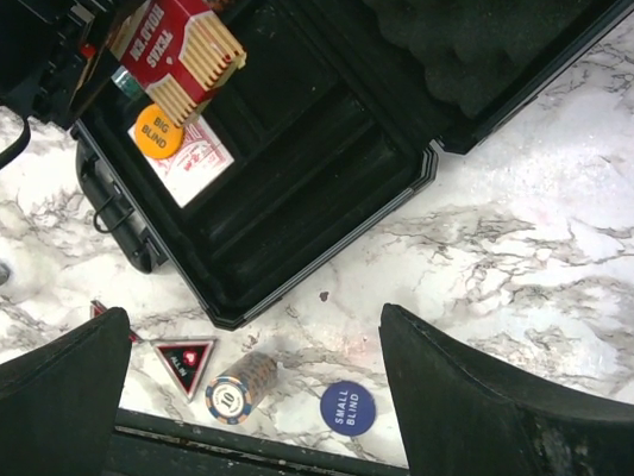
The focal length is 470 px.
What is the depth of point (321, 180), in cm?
37.7
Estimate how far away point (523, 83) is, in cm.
26.1
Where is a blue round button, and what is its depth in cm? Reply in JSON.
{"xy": [349, 411], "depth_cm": 40.2}
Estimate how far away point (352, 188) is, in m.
0.38
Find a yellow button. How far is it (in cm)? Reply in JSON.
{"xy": [158, 137], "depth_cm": 41.1}
